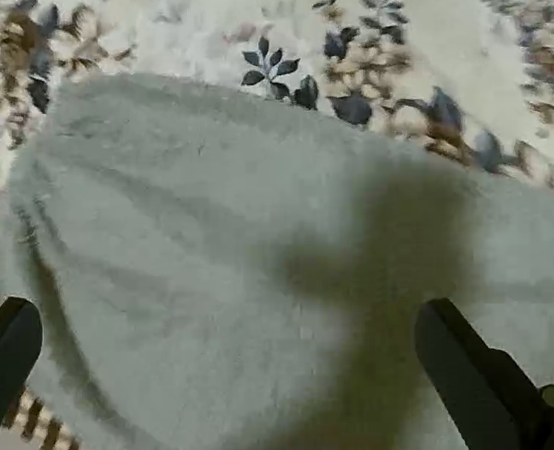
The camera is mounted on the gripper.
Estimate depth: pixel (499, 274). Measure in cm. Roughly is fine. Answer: 42
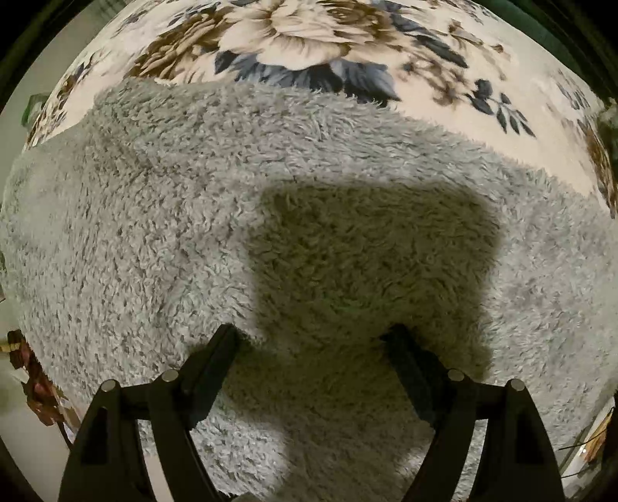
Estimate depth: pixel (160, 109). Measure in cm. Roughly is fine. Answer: 14
